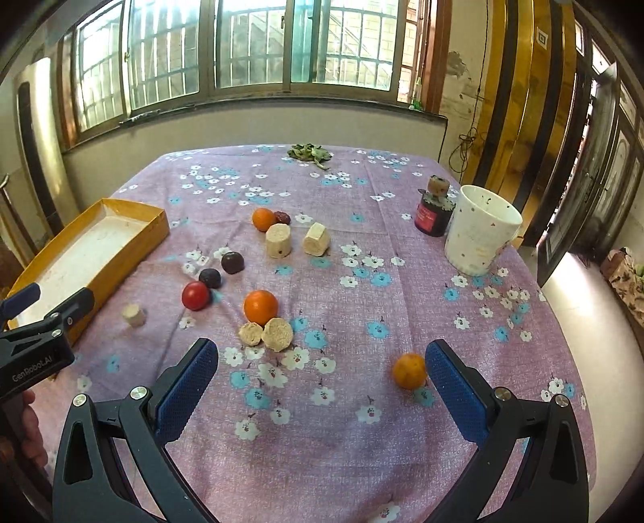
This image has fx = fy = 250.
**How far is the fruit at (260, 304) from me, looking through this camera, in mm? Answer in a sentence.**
The fruit at (260, 304) appears at a camera distance of 227 mm.

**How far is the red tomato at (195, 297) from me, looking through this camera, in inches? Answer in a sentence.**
From the lens, the red tomato at (195, 297) is about 9.3 in away.

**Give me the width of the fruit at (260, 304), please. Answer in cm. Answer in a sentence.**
From the image, the width of the fruit at (260, 304) is estimated at 3.4 cm.

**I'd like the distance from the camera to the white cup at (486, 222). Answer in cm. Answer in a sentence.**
The distance from the camera to the white cup at (486, 222) is 24.7 cm.

